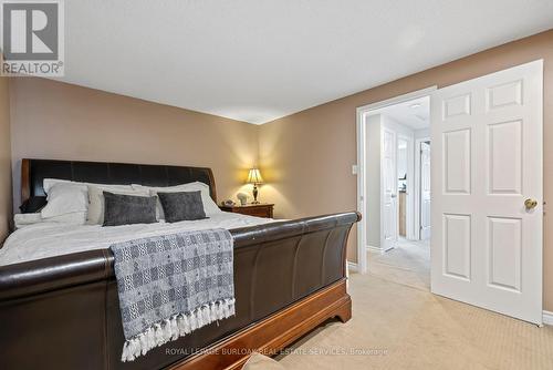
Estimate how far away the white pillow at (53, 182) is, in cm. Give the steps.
Edges: (44, 192), (74, 181)
Actual span ~ 31.2 cm
Span in the image = sqrt((74 - 44)**2 + (192 - 181)**2) = 32 px
Focal length ~ 250 px
Distance from the camera = focal length * actual span / span in the image = 250 * 31.2 / 32 = 243.8 cm
